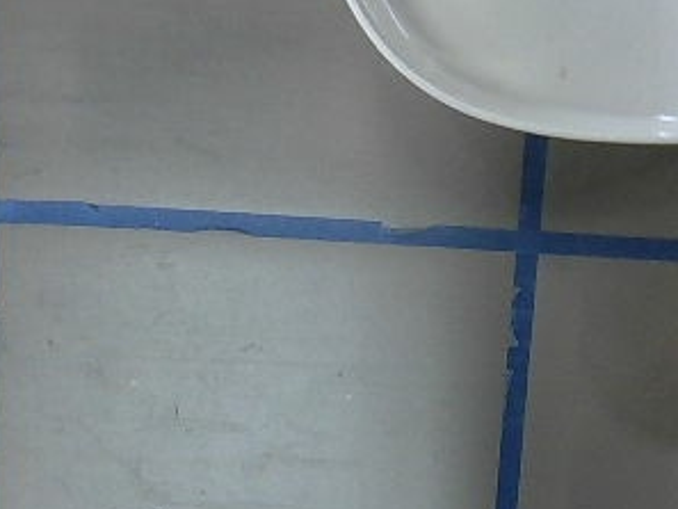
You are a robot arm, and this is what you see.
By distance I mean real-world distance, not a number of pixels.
[request] So how far is the point at [574, 103] from the point at [87, 156]? No need to be exact.
[reply] 207 mm
[request] Could you work out the distance between the point at [359, 215] and the point at [270, 443]? No need to be exact.
[reply] 107 mm
[request] Less than 340 mm between the lens and the point at [304, 14]? Write 1 for yes and 0 for no.
[reply] 0
[request] What's the range from the camera to the point at [270, 443]? No need to be exact.
[reply] 460 mm
[request] What is the distance between the camera and the point at [576, 275]? No need to be exact.
[reply] 450 mm
[request] Depth estimate for the point at [528, 1], please. No need to be exact.
[reply] 440 mm
[request] Please determine how far apart the point at [304, 14] and the point at [528, 1] are. No need to be exact.
[reply] 94 mm
[request] The point at [359, 215] is how far from the camera? No need to be exact.
[reply] 455 mm
